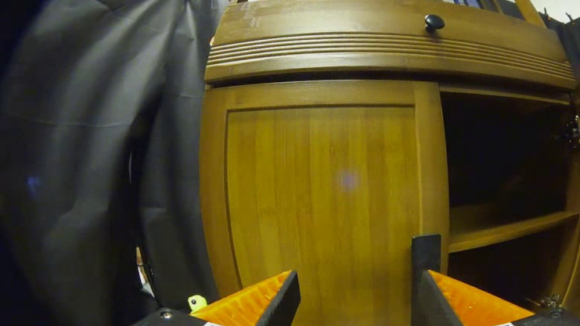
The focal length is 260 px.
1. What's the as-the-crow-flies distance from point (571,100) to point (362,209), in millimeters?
Estimated: 381 millimeters.
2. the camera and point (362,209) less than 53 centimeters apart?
Yes.
